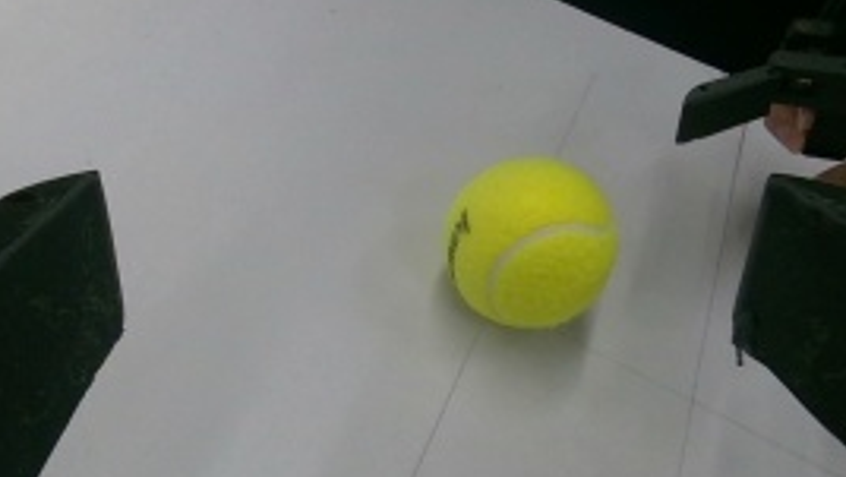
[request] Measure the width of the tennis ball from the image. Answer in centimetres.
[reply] about 6.2 cm
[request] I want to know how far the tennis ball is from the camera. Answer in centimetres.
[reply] about 24.3 cm
